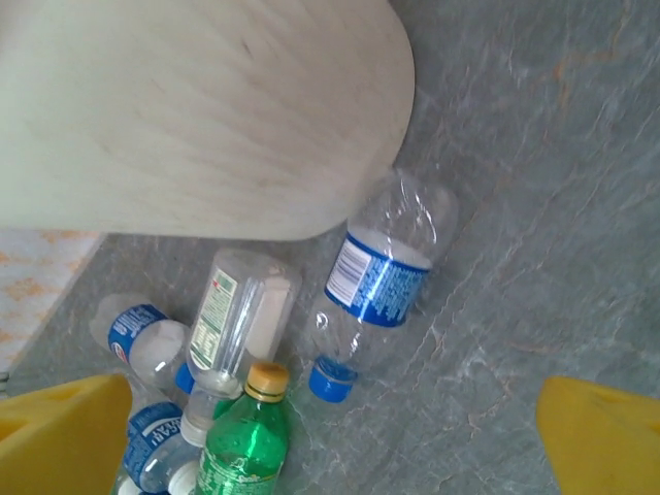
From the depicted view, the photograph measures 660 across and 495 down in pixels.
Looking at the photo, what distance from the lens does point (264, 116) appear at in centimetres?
18.5

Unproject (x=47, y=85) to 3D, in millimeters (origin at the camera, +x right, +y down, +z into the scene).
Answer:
(-86, -48, 121)

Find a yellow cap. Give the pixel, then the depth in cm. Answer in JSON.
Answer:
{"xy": [267, 381], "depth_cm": 29.2}

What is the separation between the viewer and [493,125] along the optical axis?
0.253m

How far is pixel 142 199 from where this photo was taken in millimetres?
185

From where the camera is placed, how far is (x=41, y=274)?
23.55 inches

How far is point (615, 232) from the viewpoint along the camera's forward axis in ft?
0.691

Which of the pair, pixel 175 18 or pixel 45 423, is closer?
pixel 45 423

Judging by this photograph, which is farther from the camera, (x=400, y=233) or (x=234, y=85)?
(x=400, y=233)

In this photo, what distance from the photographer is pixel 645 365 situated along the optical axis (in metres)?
0.199

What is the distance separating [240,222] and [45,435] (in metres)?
0.187

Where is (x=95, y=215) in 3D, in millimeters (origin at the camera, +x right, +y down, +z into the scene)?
(-109, -13, 183)

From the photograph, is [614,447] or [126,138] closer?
[614,447]

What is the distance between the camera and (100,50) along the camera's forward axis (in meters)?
0.123

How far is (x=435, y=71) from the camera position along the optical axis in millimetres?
279

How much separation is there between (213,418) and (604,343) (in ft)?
0.910

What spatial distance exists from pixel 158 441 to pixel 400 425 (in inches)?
8.44

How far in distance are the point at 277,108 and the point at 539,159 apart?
15.5 cm
